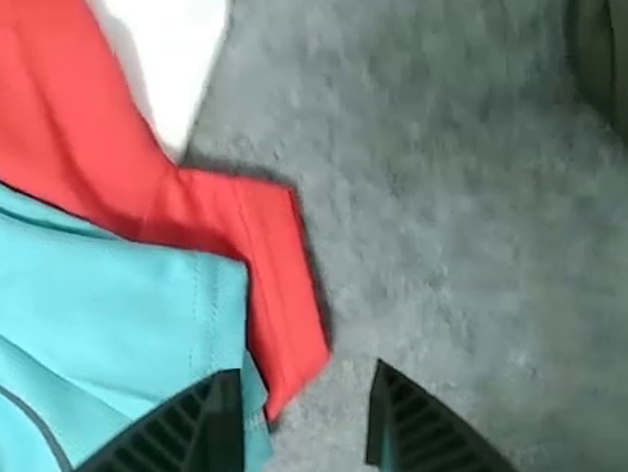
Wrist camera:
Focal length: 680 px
**Question:** What's the camera depth reading for the point at (578,86)?
[a] 43.0 cm
[b] 12.3 cm
[c] 23.0 cm
**Answer:** c

**Question:** depth from camera for the point at (359,258)
[a] 23.8 cm
[b] 11.8 cm
**Answer:** a

**Question:** 10 cm — is the point at (257,258) closer than that to the camera?
[a] Yes
[b] No
**Answer:** b

**Question:** Are the camera and the point at (616,86) separated by more than 50 cm?
[a] Yes
[b] No
**Answer:** b

**Question:** What's the spatial distance between the point at (616,86) and the point at (359,258)?
[a] 6.2 cm
[b] 15.6 cm
[c] 9.8 cm
**Answer:** c

**Question:** Please verify whether the lens is less than 10 cm from the point at (531,121).
[a] No
[b] Yes
**Answer:** a

**Question:** Now find how far the point at (479,105) is from the point at (497,124).
**Answer:** 0.8 cm

